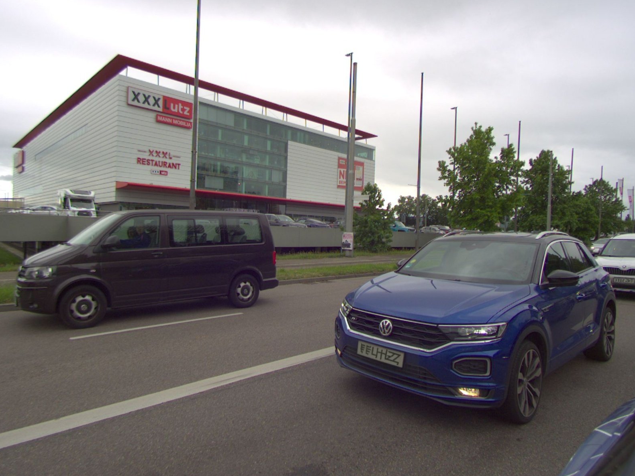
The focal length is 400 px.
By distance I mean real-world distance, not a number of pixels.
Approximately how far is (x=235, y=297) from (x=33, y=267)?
137 inches

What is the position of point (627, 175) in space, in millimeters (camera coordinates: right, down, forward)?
(53086, -10366, 72751)

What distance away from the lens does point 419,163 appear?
85.7ft

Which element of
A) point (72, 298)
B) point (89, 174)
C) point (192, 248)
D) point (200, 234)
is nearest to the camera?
point (72, 298)

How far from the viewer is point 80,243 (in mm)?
6196

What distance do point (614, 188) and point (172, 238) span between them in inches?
2892

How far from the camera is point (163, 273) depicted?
22.6 feet

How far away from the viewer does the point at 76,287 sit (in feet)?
19.7

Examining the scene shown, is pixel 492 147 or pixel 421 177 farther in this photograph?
pixel 492 147

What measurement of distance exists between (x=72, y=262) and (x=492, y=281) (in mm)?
5885

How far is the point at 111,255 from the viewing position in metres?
6.38

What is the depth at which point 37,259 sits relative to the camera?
5.92 m

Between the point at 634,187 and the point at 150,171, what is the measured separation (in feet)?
310

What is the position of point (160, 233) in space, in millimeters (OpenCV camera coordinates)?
(-2843, -81, 6989)

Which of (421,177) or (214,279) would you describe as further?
(421,177)

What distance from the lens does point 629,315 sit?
801cm

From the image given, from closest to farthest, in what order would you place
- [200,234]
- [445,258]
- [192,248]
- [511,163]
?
[445,258] < [192,248] < [200,234] < [511,163]

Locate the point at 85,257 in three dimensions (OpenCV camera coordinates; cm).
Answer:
(-373, 30, 614)

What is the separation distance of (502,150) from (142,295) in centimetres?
3294

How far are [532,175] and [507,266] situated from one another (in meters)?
47.0

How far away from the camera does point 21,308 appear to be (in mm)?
5953

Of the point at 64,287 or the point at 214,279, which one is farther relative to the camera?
the point at 214,279

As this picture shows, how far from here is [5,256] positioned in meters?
30.0
